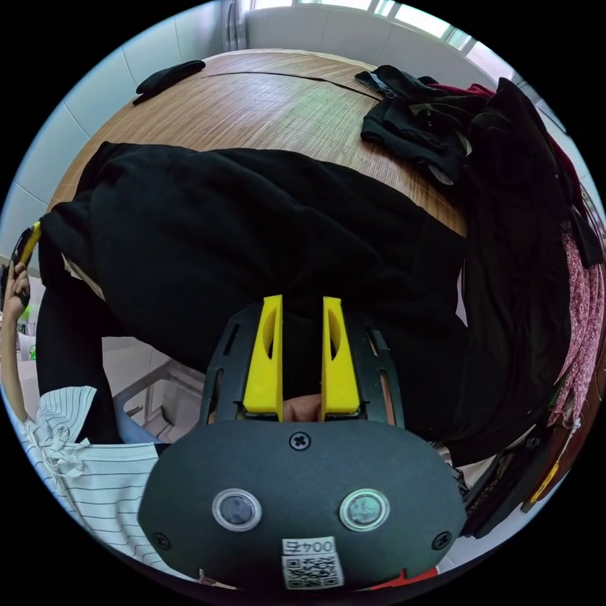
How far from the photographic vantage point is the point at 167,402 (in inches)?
28.33

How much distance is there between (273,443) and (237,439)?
0.012 m

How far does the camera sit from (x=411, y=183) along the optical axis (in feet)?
0.824

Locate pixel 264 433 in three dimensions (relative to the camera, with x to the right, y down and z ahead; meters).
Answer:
(-0.012, 0.038, 0.046)

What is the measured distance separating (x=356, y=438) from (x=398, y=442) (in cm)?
1.4

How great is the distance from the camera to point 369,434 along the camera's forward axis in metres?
0.045

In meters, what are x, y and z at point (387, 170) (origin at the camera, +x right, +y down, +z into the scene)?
(0.154, -0.259, 0.247)

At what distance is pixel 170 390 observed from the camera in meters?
0.730

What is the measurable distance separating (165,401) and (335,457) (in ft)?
3.707

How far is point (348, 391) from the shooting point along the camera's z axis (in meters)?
0.066

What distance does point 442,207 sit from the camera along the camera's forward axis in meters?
0.256

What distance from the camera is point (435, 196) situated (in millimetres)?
256

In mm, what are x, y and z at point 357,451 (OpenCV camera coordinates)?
(16, 42, 42)

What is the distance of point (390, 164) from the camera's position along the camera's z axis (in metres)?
0.249

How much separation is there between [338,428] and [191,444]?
4.8 cm

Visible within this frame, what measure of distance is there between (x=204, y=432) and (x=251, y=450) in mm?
17

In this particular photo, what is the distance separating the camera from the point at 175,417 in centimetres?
71.3
